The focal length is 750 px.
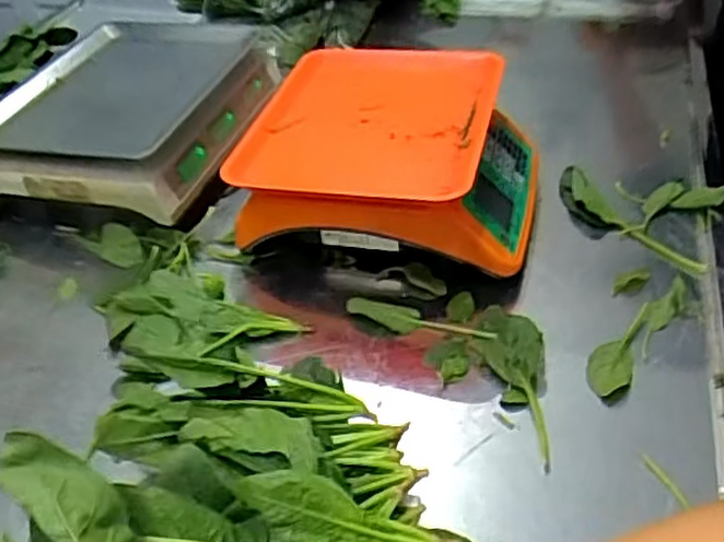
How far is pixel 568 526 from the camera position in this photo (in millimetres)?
538

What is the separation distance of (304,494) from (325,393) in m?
0.12

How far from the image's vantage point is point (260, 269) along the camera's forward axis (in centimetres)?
78.9

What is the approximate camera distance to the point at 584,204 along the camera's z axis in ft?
2.61

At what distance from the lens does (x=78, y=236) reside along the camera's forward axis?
839 millimetres

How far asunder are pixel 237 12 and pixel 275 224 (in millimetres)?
456

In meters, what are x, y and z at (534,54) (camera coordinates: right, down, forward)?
(0.262, -0.331, 1.146)

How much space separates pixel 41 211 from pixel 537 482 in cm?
61.4

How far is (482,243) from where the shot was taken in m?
0.69

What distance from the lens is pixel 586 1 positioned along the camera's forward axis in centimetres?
119.3

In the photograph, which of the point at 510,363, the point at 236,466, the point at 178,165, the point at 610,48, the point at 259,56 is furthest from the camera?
the point at 610,48

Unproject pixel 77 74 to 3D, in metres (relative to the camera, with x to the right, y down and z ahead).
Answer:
(-0.349, -0.241, 0.923)

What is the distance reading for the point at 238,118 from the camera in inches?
36.10

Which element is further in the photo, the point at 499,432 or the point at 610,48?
the point at 610,48

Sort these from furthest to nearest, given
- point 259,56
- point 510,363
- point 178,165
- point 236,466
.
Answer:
point 259,56, point 178,165, point 510,363, point 236,466

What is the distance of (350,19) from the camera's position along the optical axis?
3.765ft

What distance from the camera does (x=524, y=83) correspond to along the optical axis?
1.17 m

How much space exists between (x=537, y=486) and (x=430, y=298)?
0.23 metres

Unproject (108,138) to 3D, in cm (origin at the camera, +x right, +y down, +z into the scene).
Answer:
(-31.7, -16.6, 94.3)

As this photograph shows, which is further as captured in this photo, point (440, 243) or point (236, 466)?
point (440, 243)

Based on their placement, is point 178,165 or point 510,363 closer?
point 510,363

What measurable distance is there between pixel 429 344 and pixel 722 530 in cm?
32.6

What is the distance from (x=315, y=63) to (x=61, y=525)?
1.922 ft
